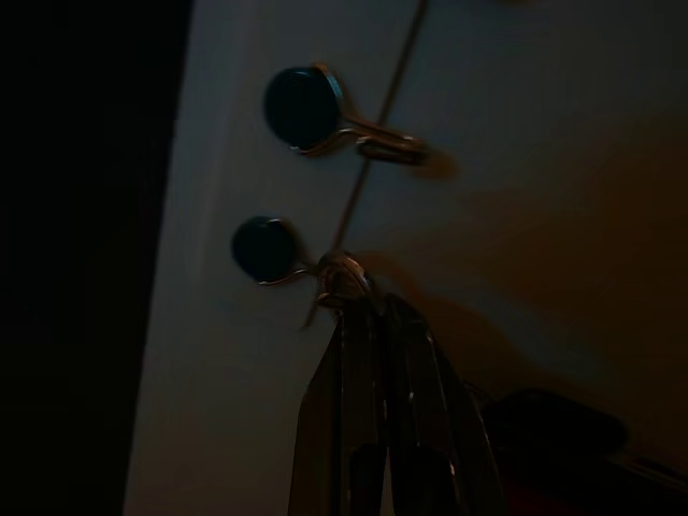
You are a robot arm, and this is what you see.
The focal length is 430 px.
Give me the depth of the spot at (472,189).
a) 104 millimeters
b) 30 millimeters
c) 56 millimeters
a
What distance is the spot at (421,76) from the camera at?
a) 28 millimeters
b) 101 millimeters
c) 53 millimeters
b
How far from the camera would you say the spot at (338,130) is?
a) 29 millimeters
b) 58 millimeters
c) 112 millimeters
c
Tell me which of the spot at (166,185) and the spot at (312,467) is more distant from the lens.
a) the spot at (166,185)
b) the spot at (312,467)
a
